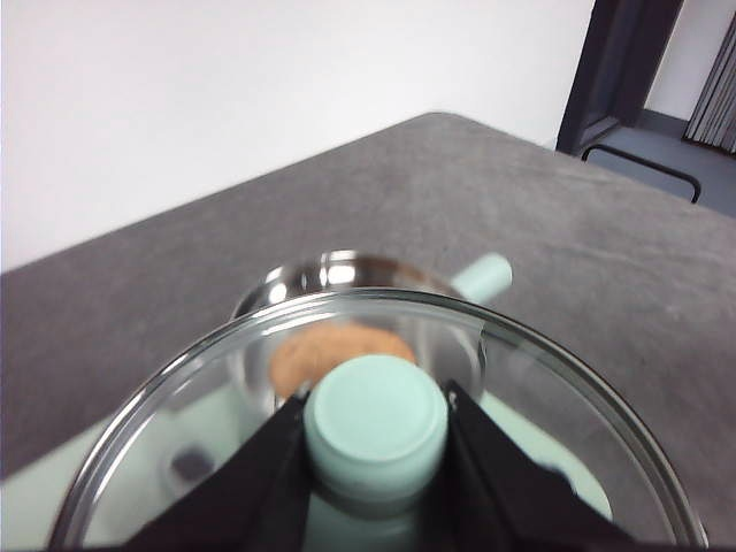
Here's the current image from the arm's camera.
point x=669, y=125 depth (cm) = 310.1
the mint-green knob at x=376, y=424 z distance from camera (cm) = 10.4
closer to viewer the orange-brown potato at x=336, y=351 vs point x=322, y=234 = orange-brown potato at x=336, y=351
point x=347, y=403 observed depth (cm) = 10.8
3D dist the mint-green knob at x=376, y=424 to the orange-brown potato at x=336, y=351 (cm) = 7.8
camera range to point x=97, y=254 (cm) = 57.8
